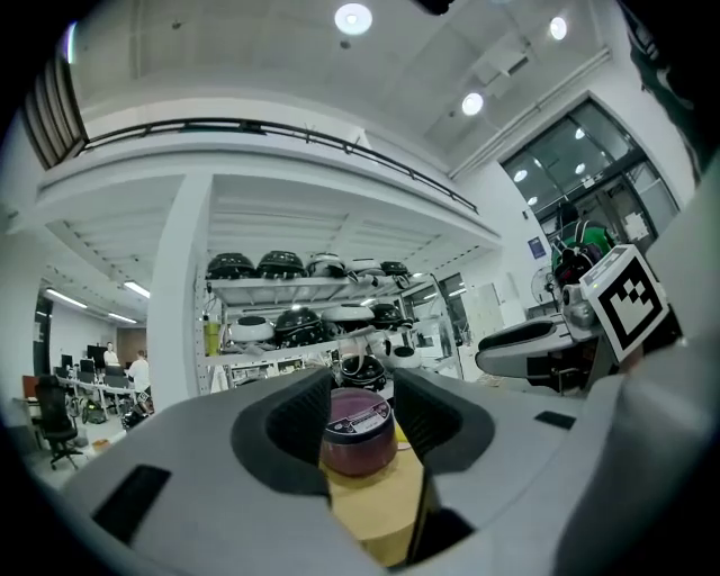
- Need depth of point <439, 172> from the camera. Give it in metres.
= 3.99
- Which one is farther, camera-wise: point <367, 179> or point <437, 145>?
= point <437, 145>
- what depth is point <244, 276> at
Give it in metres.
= 0.88
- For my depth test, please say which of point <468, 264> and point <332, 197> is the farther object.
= point <468, 264>
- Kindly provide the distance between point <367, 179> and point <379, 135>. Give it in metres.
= 2.57
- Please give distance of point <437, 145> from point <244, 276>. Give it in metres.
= 5.42
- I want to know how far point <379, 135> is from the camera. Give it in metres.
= 2.96
